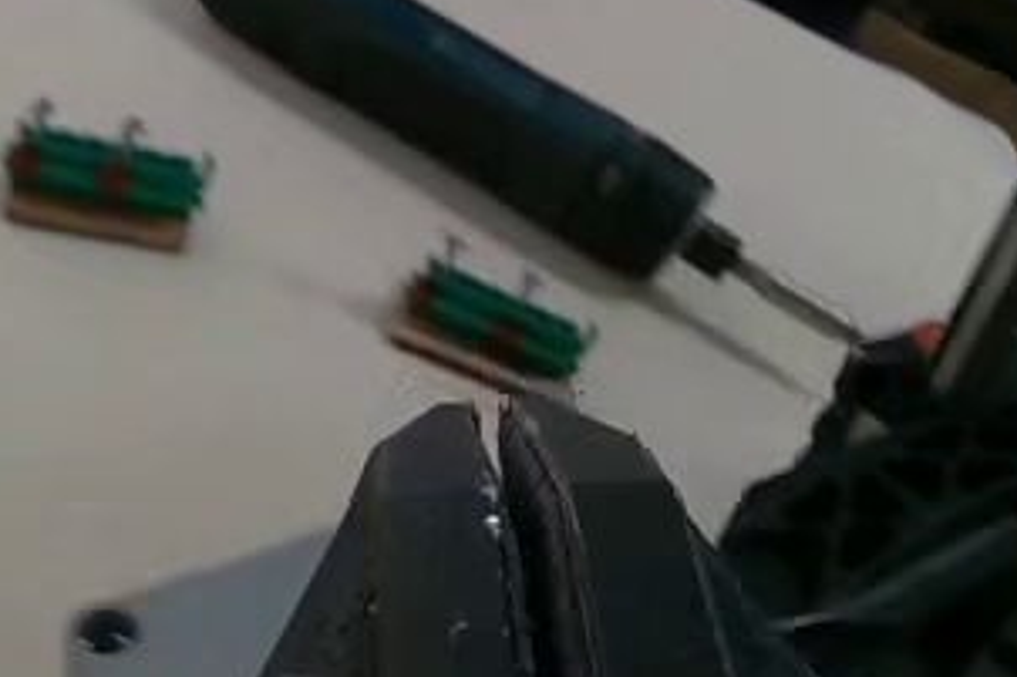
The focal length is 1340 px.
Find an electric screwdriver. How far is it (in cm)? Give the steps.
Location: (540, 146)
Edges: (498, 198), (564, 88)
Apparent size = sqrt((564 - 498)^2 + (198 - 88)^2) = 128 px
Real size ≈ 3.6 cm
Depth = focal length * real size / apparent size = 1340 * 3.6 / 128 = 37.7 cm
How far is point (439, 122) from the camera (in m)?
0.383
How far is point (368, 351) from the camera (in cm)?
31.5
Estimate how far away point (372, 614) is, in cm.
7.1
